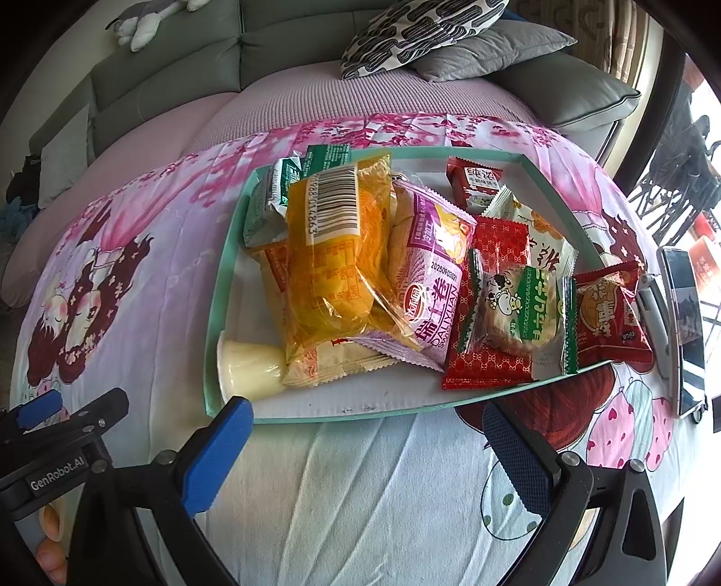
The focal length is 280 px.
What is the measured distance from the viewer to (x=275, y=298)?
163 millimetres

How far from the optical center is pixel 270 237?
20.1 cm

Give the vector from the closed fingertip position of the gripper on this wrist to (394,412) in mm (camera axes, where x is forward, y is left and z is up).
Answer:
(0, -13, -9)

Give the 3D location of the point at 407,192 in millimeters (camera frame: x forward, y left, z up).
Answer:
(143, -23, 70)

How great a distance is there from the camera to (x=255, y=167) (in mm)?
281

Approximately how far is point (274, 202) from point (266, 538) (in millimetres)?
219

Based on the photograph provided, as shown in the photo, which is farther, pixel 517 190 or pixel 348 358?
pixel 517 190

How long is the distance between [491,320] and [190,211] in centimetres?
32.0

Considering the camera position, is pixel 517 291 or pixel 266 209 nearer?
pixel 517 291

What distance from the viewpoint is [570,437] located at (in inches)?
5.17

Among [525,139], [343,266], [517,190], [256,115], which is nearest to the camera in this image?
[343,266]

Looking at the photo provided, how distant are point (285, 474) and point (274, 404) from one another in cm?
4.4

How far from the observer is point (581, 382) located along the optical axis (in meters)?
0.14

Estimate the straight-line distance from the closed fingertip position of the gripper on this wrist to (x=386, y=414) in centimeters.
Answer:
1.5

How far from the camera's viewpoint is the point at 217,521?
0.12 metres

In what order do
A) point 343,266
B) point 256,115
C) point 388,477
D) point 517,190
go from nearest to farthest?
point 343,266 → point 388,477 → point 517,190 → point 256,115

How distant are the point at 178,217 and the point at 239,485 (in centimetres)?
29.0

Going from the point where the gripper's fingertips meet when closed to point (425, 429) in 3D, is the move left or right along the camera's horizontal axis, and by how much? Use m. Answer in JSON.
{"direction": "right", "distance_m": 0.033}

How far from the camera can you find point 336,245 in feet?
0.35

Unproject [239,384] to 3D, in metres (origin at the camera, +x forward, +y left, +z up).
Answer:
(0.133, 0.066, -0.035)

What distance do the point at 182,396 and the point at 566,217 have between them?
13.88 inches

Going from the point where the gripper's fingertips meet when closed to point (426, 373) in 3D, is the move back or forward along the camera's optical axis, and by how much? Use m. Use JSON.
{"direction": "forward", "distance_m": 0.033}

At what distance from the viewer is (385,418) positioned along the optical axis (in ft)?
0.49

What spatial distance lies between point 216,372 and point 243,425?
0.07 meters

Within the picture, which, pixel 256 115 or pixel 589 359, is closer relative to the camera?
pixel 589 359

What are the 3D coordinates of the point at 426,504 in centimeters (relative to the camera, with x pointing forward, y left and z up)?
(12.7, -3.4, -10.4)

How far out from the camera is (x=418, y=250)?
5.37 inches
